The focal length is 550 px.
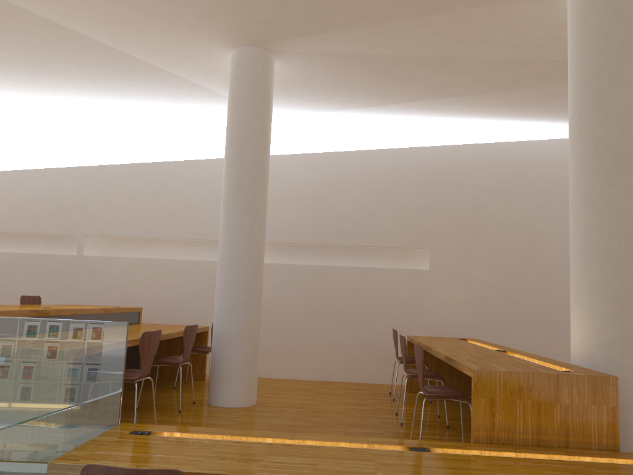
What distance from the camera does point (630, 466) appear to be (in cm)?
259

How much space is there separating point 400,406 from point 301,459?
9.39ft

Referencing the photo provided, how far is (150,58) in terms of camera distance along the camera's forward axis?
562cm

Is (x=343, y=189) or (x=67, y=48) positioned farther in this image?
(x=343, y=189)

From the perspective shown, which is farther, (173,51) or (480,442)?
(173,51)

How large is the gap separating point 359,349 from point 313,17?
3823mm

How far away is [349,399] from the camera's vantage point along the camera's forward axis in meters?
5.35

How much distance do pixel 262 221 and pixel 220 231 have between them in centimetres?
39

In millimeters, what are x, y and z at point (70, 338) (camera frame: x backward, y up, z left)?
(-3048, -562, 1370)

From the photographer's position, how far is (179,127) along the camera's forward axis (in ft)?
23.5

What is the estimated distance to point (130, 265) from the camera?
6.85 meters

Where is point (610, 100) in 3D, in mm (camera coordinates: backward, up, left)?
(-3531, 882, -1893)

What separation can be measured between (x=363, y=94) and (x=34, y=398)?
442 cm

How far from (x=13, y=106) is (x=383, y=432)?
6156mm

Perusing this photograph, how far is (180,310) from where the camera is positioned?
6747 mm

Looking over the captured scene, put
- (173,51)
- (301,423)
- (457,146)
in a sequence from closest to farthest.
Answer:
(301,423)
(173,51)
(457,146)

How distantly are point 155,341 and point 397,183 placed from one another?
396cm

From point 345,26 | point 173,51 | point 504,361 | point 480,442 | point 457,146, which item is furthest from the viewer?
point 457,146

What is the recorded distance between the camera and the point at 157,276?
6.81 meters

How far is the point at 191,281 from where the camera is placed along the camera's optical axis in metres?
6.78

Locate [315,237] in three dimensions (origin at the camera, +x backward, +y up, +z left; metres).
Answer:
(-6.77, 0.00, 0.01)

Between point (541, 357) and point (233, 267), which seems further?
point (233, 267)

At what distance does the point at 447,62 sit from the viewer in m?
5.14
